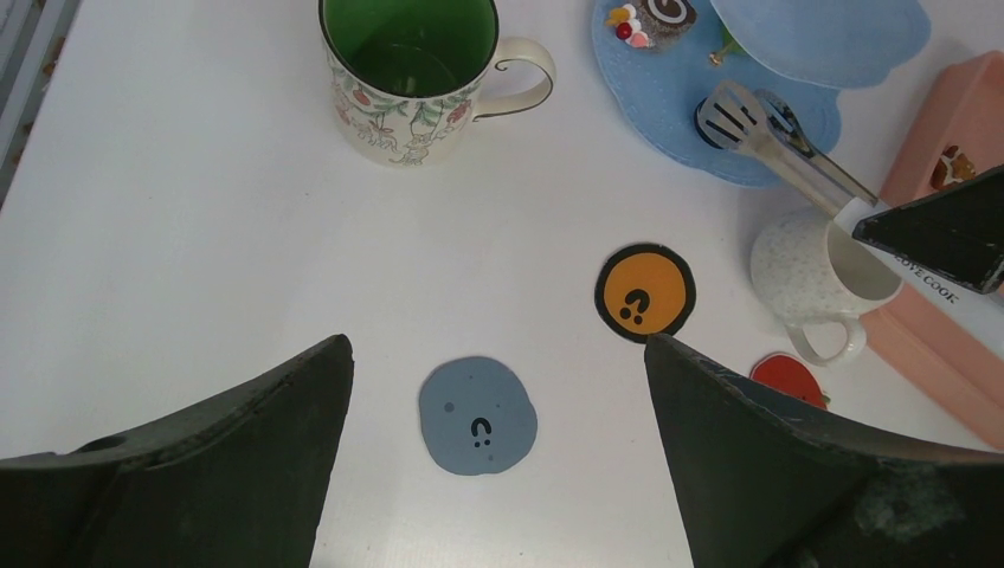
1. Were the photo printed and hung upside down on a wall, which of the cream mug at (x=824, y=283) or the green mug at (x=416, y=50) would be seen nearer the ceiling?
The cream mug.
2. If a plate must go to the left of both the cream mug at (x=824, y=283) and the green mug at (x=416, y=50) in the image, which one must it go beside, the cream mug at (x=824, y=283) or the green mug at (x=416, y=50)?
The green mug.
